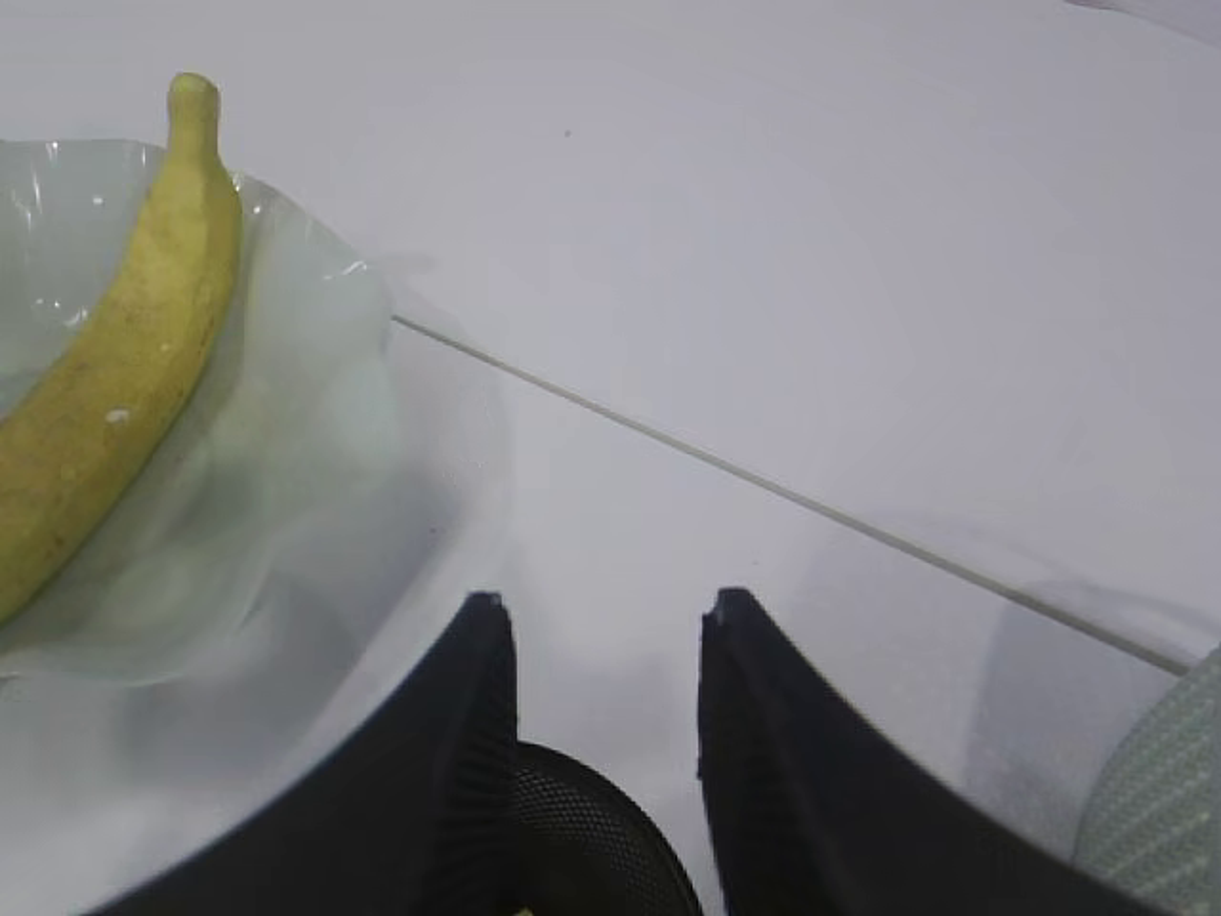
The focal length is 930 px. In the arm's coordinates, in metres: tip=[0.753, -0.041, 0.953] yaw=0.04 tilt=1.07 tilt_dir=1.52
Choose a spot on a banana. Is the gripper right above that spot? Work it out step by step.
Banana: at (115, 344)
Going straight down, the gripper lands at: (531, 801)
Error right in the image ≈ -0.136 m
Error up in the image ≈ 0.159 m
Image right, in the arm's axes = (cos(yaw), sin(yaw)) = (cos(0.04), sin(0.04)) = (0.999, 0.040)
Image up, in the arm's axes = (-sin(yaw), cos(yaw)) = (-0.040, 0.999)
Move = error right × image right + error up × image up = -0.136 × (0.999, 0.040) + 0.159 × (-0.040, 0.999) = (-0.142, 0.153) m
Target = tip + move = (0.753, -0.041) + (-0.142, 0.153) = (0.611, 0.112) m
Distance to move = √((-0.142)² + 0.153²) = 0.209 m
Lined up (within 0.02 m)? 0.209 ≥ 0.02, so no
